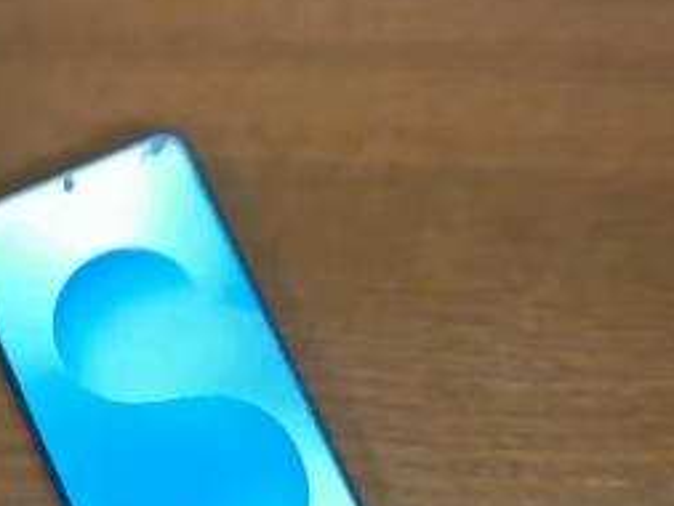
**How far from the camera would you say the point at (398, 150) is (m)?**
0.290 m.

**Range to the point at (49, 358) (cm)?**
24.0 cm.

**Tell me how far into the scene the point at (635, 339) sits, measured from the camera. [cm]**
28.9 cm.

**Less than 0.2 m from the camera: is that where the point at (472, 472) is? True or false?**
False.

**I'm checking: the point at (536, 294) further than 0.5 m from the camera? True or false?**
False.

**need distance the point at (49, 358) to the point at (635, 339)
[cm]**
18.3 cm.

